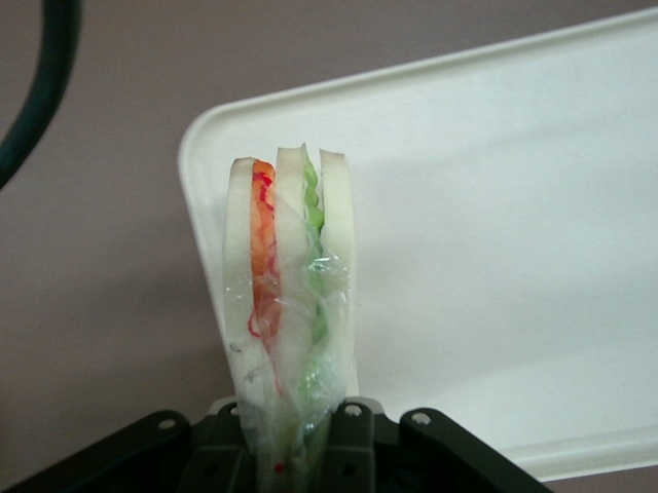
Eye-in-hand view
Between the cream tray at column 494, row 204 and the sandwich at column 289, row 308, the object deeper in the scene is the cream tray.
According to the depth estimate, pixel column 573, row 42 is 0.222 meters from the camera.
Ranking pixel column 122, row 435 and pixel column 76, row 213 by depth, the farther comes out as pixel column 76, row 213.
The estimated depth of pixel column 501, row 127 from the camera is 0.230 meters.
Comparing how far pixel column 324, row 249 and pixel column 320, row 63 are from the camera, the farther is pixel column 320, row 63.
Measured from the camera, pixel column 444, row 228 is 0.240 meters away.
